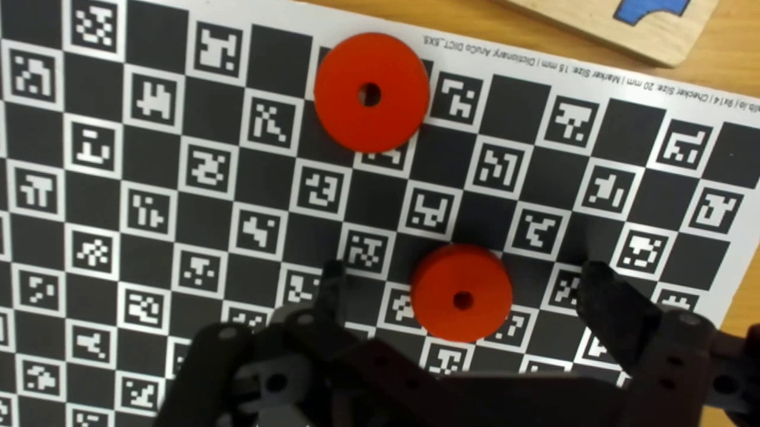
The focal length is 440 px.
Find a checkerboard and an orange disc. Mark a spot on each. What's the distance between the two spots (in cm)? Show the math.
Checkerboard: pixel (205, 219), depth ~ 16.0 cm
Orange disc: pixel (462, 277), depth ~ 15.0 cm
Difference across the image ~ 9.5 cm
Depth difference = 16.0 - 15.0 = 1.0 cm
Straight-line distance = sqrt(difference across the image**2 + depth difference**2) = sqrt(9.5**2 + 1.0**2) = 9.6 cm
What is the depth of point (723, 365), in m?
0.11
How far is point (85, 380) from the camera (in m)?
0.18
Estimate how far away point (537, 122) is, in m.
0.15
